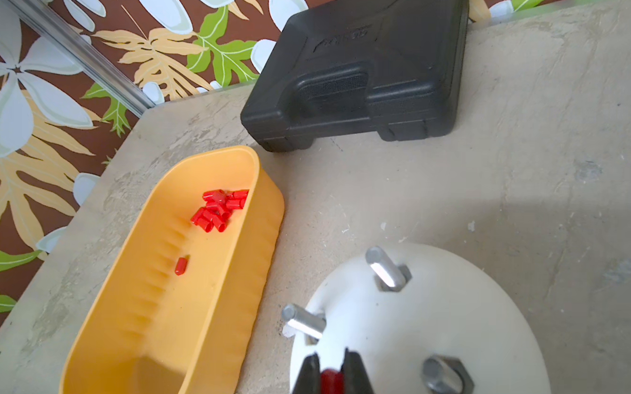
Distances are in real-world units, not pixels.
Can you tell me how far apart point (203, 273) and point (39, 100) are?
0.538 meters

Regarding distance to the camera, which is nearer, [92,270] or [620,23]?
[620,23]

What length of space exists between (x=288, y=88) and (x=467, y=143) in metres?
0.189

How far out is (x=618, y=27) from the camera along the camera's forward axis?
0.260 meters

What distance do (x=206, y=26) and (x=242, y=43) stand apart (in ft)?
0.199

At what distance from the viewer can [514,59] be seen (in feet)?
0.973

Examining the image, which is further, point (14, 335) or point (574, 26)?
point (14, 335)

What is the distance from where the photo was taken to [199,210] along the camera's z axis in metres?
0.404

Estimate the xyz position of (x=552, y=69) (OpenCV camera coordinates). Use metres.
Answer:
(0.210, -0.105, 0.271)

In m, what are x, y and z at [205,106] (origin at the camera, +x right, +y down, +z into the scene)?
(-0.196, -0.152, 0.579)

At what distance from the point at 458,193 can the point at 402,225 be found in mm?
52

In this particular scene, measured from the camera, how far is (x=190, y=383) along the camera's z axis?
219 millimetres

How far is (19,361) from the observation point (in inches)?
18.23

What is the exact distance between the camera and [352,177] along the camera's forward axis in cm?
32.4

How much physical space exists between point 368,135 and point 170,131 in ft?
1.372

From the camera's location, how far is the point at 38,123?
0.622m

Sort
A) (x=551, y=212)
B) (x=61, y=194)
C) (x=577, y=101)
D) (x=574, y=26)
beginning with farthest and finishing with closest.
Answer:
(x=61, y=194), (x=574, y=26), (x=577, y=101), (x=551, y=212)

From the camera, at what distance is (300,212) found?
1.096ft

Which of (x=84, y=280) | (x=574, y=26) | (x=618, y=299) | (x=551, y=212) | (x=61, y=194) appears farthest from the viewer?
(x=61, y=194)

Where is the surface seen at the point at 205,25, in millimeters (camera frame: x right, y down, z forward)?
(-179, -262, 524)

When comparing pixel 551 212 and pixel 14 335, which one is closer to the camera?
pixel 551 212

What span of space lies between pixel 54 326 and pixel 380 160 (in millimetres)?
498

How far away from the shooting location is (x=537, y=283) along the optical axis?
0.201 m
